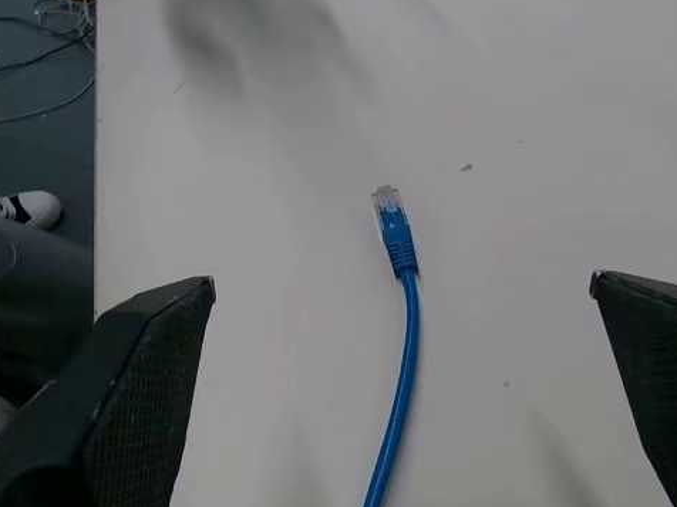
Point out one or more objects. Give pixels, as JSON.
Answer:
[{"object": "thin bright-blue ethernet cable", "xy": [407, 369]}]

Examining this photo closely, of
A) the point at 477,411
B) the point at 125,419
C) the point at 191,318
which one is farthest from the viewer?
the point at 477,411

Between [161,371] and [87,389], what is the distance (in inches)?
0.51

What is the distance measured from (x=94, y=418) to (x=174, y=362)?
0.022 m

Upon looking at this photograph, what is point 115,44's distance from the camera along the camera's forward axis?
311 millimetres

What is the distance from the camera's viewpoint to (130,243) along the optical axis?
225mm

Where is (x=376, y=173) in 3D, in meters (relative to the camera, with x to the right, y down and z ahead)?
(0.016, -0.034, 0.241)

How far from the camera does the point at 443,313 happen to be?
19.9 centimetres

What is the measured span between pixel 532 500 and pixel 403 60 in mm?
218

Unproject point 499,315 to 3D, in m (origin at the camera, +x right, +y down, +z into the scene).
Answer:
(0.057, 0.022, 0.196)

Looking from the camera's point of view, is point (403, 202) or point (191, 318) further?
point (403, 202)

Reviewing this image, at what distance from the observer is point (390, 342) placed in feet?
0.641

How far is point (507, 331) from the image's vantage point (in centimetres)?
19.3

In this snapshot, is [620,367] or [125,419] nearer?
[125,419]

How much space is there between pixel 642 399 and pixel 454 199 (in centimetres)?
14.9

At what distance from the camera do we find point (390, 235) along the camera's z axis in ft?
0.700

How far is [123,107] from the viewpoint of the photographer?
0.280 meters

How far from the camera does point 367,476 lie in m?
0.171
